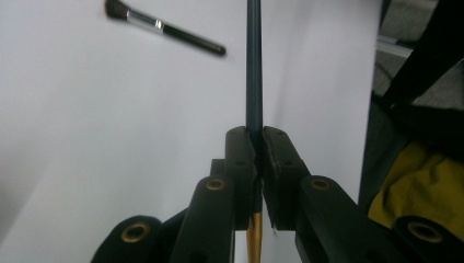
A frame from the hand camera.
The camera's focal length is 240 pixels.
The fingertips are 10.8 cm off the work surface.
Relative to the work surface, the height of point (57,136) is 0.0 cm.
